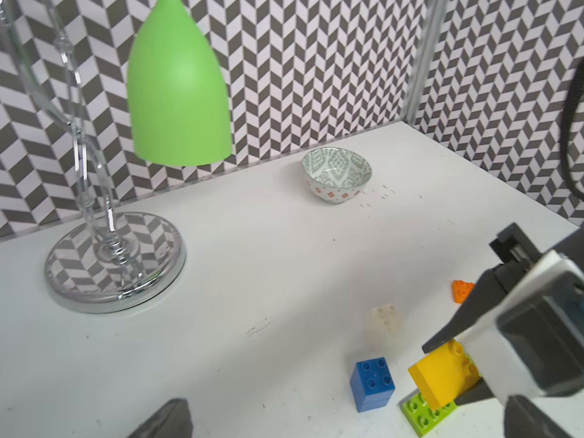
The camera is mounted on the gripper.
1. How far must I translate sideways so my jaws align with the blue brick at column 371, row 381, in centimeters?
right 4.2
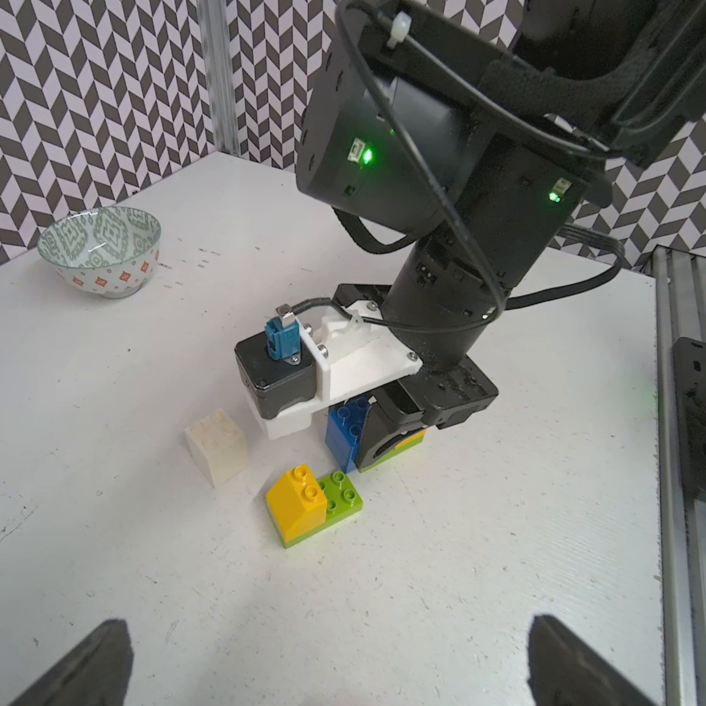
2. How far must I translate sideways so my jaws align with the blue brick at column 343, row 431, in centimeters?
right 2.9
